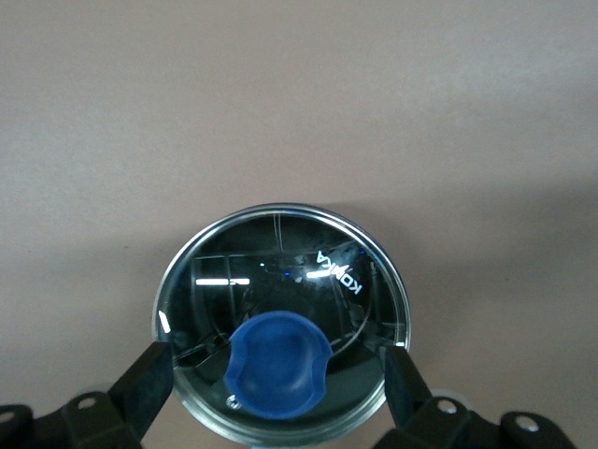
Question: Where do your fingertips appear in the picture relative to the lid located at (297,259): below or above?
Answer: below

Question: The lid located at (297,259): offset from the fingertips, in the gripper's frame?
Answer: 0.3 in to the right / 1.4 in up / 3.2 in forward

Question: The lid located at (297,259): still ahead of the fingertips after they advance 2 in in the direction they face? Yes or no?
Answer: yes

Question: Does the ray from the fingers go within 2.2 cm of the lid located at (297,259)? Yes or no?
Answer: no

